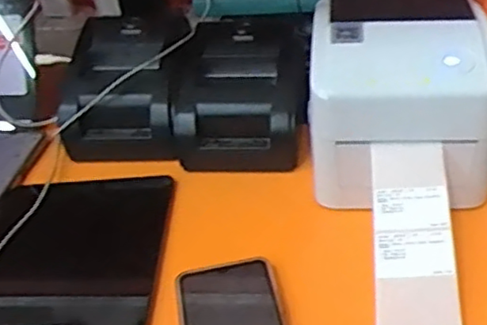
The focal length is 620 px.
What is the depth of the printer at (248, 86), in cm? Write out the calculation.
Endpoints: (240, 18), (240, 172)
True size ~ 16.9 cm
Size in pixels = 172 - 18 = 154 px
Distance = focal length * true size / size in pixels = 620 * 16.9 / 154 = 68.0 cm
